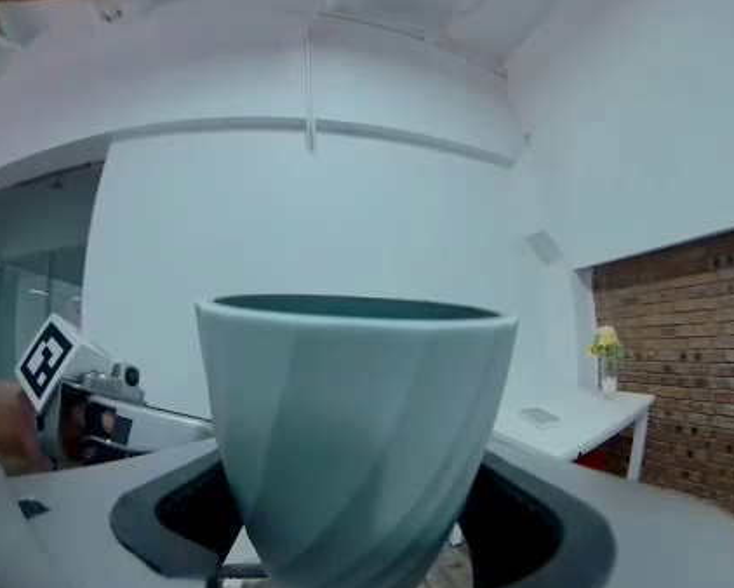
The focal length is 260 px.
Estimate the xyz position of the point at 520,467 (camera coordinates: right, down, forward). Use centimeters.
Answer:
(5.0, 5.6, 6.9)

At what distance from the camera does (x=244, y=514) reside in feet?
0.22

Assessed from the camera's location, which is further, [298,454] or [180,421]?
[180,421]

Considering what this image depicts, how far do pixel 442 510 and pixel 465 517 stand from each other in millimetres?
35

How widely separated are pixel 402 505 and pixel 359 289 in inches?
26.92

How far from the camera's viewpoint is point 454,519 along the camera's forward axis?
7.0 centimetres

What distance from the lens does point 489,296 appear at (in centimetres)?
85.8

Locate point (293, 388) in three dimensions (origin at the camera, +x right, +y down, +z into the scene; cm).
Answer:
(-1.5, 1.9, 5.0)

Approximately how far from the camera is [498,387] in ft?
0.21

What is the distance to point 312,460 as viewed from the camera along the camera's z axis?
0.175 ft

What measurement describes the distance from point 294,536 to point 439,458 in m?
0.05

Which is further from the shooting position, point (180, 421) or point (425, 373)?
point (180, 421)

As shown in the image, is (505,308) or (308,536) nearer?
(308,536)

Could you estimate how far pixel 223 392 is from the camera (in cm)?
5.9

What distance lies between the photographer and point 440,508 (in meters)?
0.06

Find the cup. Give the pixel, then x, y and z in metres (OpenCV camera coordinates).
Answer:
(357,449), at (-0.002, 0.034, 0.052)

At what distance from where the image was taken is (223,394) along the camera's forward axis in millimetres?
59

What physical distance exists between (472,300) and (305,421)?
864 mm
